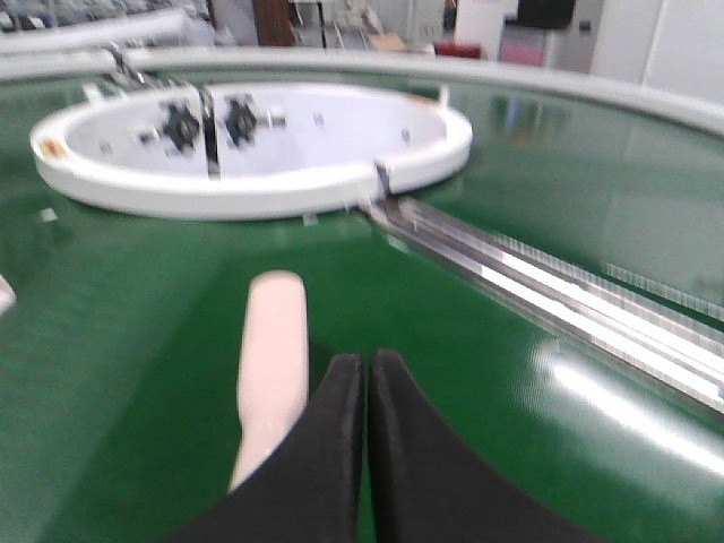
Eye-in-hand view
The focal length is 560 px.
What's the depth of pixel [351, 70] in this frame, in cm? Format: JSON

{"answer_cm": 164.0}

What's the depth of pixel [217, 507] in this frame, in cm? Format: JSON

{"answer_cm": 6.5}

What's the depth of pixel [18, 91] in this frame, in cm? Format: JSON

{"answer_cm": 119.7}

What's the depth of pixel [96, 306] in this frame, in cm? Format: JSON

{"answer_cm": 45.7}

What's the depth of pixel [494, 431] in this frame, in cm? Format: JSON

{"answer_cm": 34.6}

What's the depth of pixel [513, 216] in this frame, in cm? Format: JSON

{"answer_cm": 65.8}

